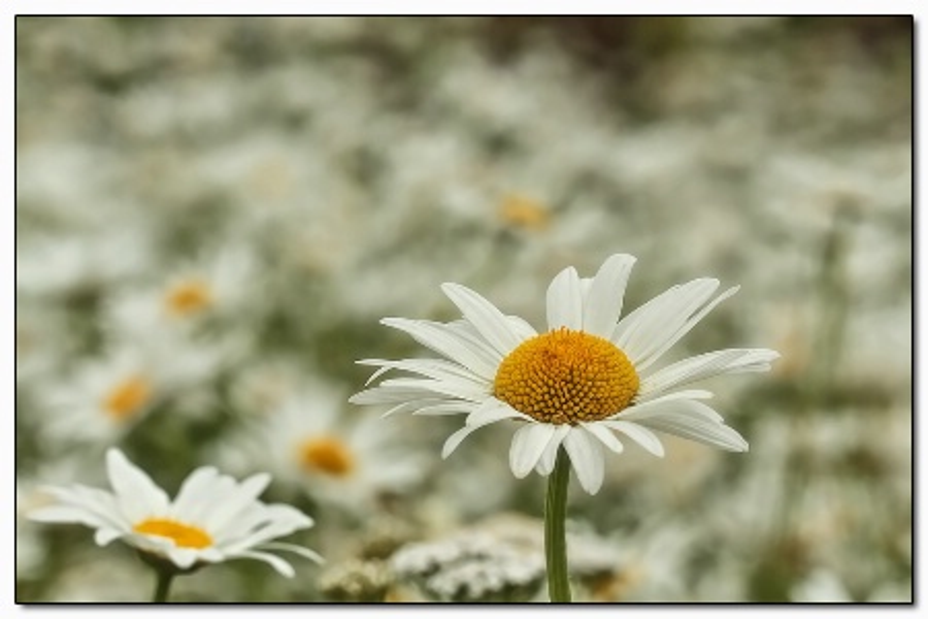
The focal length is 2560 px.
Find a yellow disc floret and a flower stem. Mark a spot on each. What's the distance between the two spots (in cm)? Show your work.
Yellow disc floret: pixel (566, 378), depth: about 33.1 cm
Flower stem: pixel (557, 529), depth: about 32.2 cm
Difference in the image plane: about 1.9 cm
Depth difference = 33.1 - 32.2 = 0.9 cm
Distance = sqrt(difference in the image plane^2 + depth difference^2) = sqrt(1.9^2 + 0.9^2) = 2.1 cm
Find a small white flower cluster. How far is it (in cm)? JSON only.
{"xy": [473, 568], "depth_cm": 40.9}
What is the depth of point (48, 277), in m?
0.60
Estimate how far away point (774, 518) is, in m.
0.57
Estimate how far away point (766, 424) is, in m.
0.60
